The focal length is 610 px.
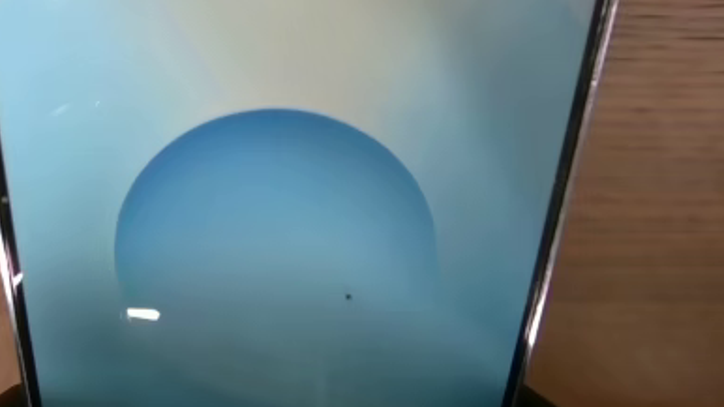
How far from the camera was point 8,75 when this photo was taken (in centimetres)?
6.5

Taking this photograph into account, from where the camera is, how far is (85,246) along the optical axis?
2.85 inches

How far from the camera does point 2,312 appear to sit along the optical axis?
0.14 meters

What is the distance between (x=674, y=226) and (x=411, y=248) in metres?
0.12

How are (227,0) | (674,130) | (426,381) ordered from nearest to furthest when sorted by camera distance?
(227,0) < (426,381) < (674,130)

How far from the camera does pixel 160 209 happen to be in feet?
0.24

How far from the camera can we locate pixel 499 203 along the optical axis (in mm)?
80

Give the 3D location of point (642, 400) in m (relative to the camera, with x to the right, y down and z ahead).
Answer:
(0.081, 0.058, 0.192)

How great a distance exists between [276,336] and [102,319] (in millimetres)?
23

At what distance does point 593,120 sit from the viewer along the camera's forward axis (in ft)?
0.51

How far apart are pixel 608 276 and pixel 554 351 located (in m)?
0.03

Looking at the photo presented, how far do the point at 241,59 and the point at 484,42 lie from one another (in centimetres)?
2.8

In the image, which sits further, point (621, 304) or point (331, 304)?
point (621, 304)

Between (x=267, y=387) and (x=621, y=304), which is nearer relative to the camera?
(x=267, y=387)

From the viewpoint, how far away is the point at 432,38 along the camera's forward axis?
71 millimetres

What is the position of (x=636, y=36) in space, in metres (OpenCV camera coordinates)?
(0.062, -0.038, 0.150)

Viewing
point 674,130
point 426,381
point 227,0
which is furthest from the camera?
point 674,130

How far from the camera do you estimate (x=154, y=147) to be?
0.230 ft

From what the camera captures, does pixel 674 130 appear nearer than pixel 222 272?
No

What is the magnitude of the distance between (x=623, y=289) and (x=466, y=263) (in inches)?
4.37

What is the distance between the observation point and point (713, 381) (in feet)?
0.64

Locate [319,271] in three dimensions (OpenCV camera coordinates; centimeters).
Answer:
(-0.6, 0.9, 7.8)
